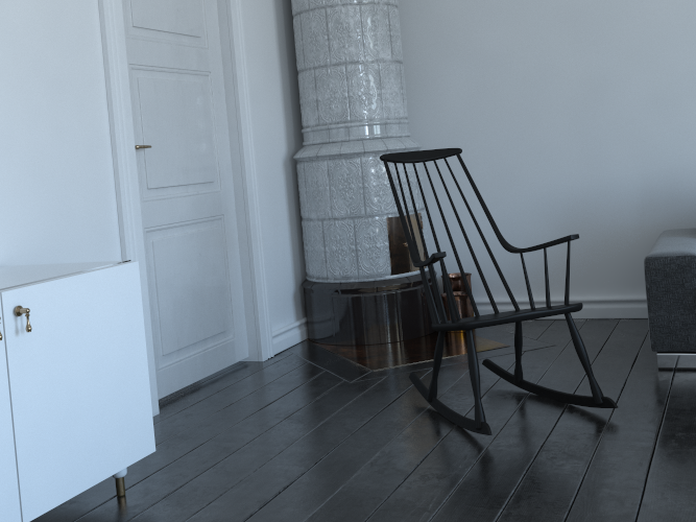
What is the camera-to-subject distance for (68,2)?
3.47 metres

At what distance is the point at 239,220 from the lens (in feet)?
15.5

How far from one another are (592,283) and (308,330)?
1.59 metres

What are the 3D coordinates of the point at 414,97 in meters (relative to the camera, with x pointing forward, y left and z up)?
(5.37, -0.39, 0.96)

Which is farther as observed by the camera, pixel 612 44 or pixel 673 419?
pixel 612 44

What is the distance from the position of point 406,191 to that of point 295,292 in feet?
2.80

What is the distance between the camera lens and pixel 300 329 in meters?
5.19

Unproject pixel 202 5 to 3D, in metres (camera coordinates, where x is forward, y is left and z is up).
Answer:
(4.47, 0.72, 1.27)

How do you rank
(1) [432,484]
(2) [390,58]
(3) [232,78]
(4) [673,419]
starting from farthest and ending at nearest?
(2) [390,58]
(3) [232,78]
(4) [673,419]
(1) [432,484]

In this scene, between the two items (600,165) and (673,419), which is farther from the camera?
(600,165)

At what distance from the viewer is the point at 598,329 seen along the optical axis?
486 cm

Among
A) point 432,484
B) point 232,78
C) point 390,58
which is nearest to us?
point 432,484

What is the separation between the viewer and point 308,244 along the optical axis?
5.12 metres

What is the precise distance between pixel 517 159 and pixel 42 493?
3.43 meters

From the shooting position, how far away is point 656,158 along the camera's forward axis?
490cm

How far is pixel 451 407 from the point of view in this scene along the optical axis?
3.64 metres

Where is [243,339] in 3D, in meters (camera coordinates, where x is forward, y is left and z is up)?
(4.75, 0.54, -0.40)

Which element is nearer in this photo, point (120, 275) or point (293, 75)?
point (120, 275)

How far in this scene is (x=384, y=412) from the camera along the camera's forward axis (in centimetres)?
365

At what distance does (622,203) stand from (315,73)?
1.80m

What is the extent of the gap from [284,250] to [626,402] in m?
2.17

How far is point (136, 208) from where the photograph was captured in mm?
3797

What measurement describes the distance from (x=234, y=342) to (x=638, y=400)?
201cm
